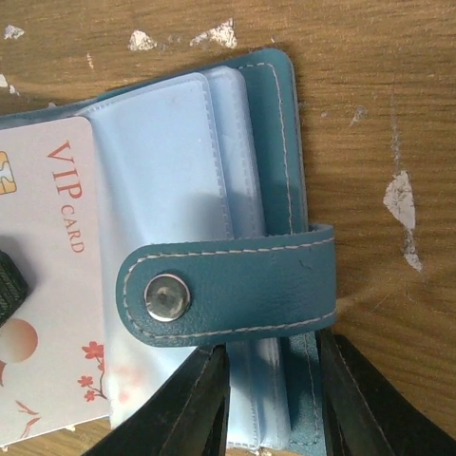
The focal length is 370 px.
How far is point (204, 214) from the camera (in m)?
0.089
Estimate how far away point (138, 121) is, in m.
0.091
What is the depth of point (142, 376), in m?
0.104
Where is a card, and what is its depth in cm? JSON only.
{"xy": [36, 377], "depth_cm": 10.6}
